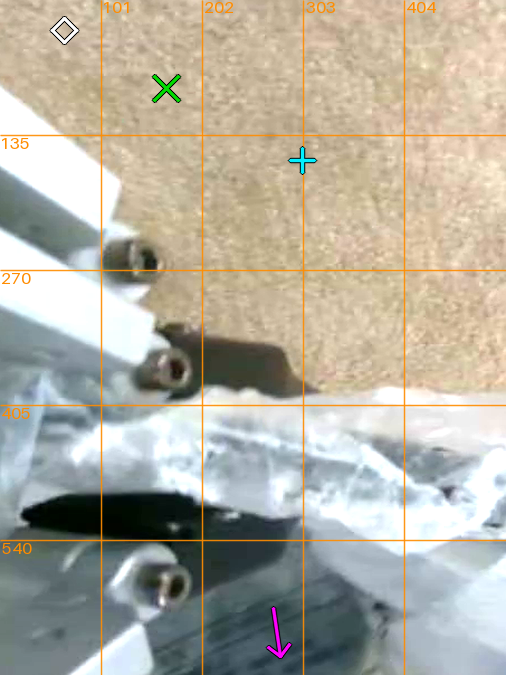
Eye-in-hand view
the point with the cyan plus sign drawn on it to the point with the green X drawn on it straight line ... 68 mm
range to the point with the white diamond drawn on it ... 314 mm
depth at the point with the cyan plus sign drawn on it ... 328 mm
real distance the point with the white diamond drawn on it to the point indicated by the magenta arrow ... 355 mm
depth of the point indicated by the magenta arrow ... 289 mm
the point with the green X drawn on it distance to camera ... 320 mm
